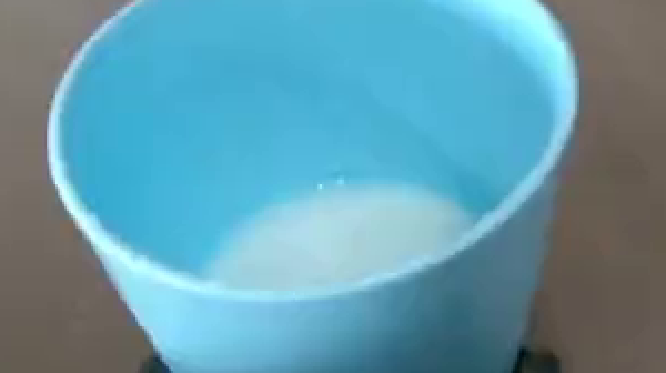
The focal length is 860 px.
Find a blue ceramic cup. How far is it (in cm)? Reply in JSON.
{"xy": [318, 218], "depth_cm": 16.4}
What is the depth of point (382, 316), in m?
0.097
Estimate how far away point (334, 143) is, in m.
0.163
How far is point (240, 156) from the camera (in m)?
0.156
